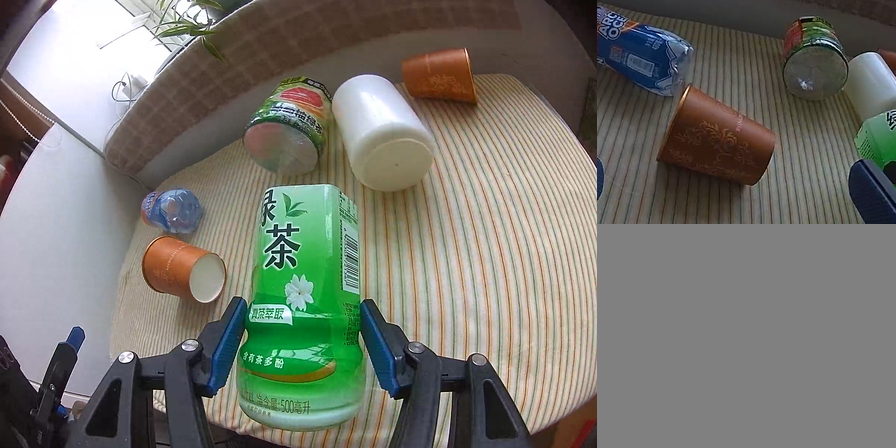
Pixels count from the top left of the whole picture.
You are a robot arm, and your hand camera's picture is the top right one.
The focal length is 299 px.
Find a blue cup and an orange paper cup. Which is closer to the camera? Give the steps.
Blue cup: at (635, 57), depth ≈ 28.6 cm
Orange paper cup: at (718, 144), depth ≈ 22.1 cm
Depths: 22.1 < 28.6
Answer: orange paper cup
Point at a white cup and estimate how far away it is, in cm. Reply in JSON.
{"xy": [874, 77], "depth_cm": 34.6}
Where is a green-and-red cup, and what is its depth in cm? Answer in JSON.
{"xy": [811, 59], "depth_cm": 34.1}
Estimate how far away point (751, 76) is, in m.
0.386
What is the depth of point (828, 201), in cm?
25.9
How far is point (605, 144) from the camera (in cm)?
25.1
